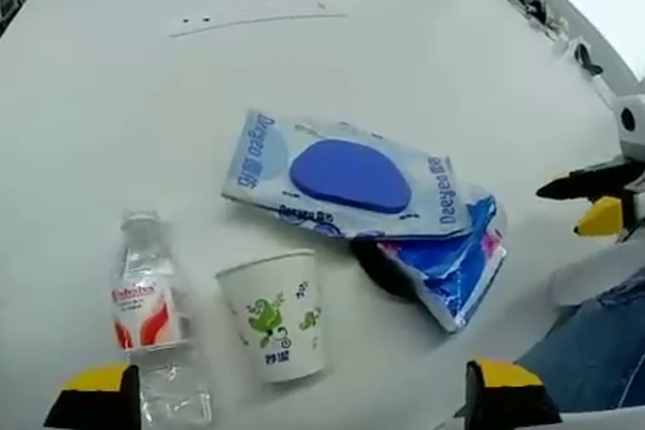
Which object has the smaller footprint in reality, the wet-wipe pack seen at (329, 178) or the paper cup?
paper cup
Seen from the wrist camera, is moving the bottle toward the wet-wipe pack a move to the right or to the left?
right
Measured against the bottle, does the paper cup sit left or right in the frame?
right
With the bottle as the destination, does the wet-wipe pack travel closer to the camera or farther from the camera?
closer
In the wrist camera image, which vertical direction is the wet-wipe pack from the paper cup? Reply with down or up.
up
Does the wet-wipe pack need to move down or up in the image so that it reaches the bottle?
down
